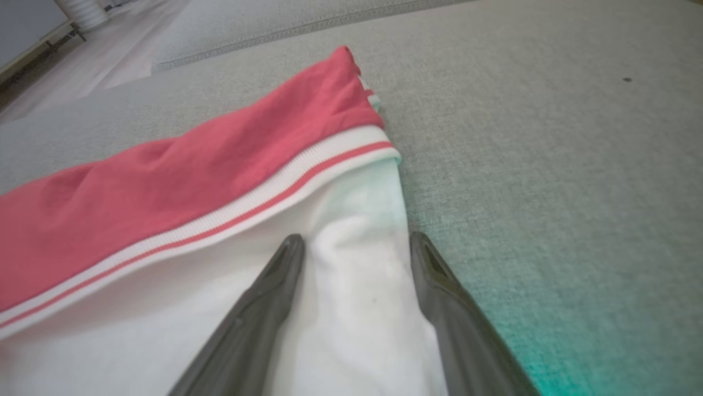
1. Depth reading at the spot at x=591, y=361 (cm)?
7 cm
2. What's the length of the vector from the spot at x=219, y=364 to the spot at x=430, y=36 (cm)?
22 cm
3. Where along the depth axis is the spot at x=117, y=32, counting from the camera (cm)?
196 cm
4. Who's closer to the camera, the spot at x=549, y=350 or the spot at x=430, y=36?
the spot at x=549, y=350
5. what depth is the spot at x=614, y=373 at
Report lengths in cm.
7 cm
6. From where the camera sits, does the spot at x=506, y=232 lie nearer than the spot at x=219, y=364? Return a boolean.
false
7. I'd like to know the distance between the spot at x=614, y=373 and the spot at x=506, y=232. Report lengths in cm.
5 cm
